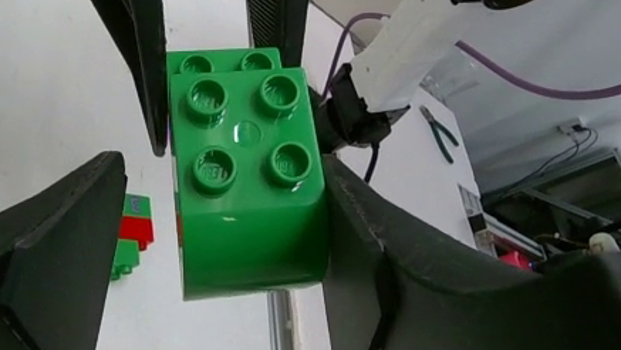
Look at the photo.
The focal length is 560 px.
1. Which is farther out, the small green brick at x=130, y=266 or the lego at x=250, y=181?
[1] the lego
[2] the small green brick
[2] the small green brick
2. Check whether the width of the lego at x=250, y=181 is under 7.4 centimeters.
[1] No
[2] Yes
[2] Yes
